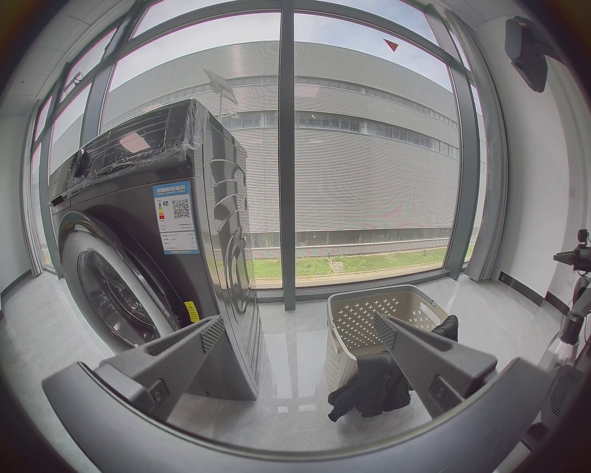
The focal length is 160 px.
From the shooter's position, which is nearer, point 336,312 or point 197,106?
point 197,106

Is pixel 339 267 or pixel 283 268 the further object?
pixel 339 267

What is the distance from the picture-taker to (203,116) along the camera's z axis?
0.189 meters

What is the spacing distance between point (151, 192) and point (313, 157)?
31.08 inches

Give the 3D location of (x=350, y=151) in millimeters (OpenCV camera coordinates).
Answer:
(313, -480, 813)

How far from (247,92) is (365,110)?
2.224ft

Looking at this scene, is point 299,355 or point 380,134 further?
point 380,134

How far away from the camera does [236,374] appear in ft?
1.070

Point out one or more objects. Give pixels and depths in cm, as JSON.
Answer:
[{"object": "basket", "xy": [362, 315], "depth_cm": 53.8}]

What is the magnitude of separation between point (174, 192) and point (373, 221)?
102.0 centimetres

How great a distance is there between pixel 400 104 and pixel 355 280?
124.9 cm

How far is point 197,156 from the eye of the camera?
0.193 metres

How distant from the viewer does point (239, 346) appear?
33.6 cm

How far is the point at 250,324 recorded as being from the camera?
0.492 m

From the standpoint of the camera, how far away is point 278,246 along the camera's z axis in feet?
2.986

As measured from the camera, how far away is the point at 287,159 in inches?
26.04

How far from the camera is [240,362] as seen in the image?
32.4cm

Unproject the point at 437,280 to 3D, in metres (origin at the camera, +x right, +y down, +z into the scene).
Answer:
(1.229, 0.384, 1.064)
